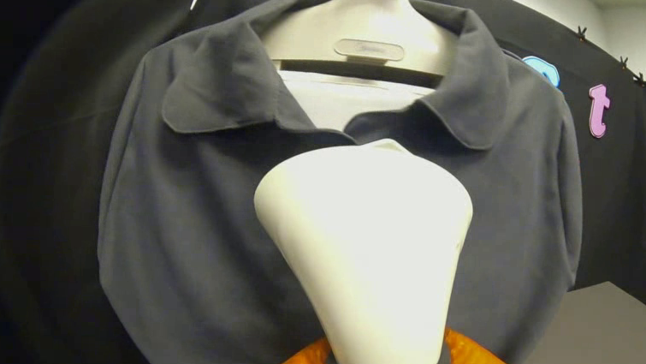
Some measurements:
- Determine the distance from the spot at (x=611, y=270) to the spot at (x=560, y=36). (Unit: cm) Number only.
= 165.0
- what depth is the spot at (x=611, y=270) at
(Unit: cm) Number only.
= 90.9
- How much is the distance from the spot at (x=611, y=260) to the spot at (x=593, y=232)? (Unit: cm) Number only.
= 49.4
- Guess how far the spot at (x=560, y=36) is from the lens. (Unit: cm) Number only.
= 64.9
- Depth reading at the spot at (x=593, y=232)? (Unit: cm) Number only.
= 85.8
